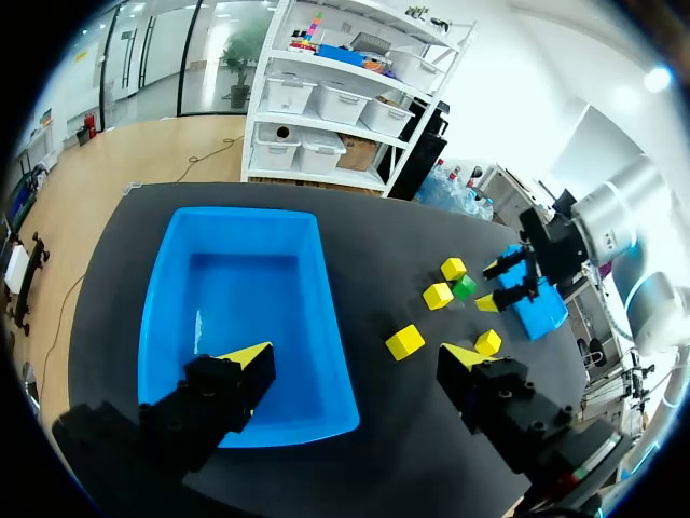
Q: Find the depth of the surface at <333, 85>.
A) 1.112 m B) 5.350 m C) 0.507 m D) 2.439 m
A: A) 1.112 m
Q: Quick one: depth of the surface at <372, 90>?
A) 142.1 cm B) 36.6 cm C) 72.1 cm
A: A) 142.1 cm
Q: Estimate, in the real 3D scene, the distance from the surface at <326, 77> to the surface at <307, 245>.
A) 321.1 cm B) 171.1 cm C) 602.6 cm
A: B) 171.1 cm
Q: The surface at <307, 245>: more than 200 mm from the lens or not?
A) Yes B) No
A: A) Yes
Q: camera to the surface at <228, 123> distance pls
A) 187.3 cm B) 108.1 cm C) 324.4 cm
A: A) 187.3 cm
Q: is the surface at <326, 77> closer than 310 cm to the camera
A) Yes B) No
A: A) Yes
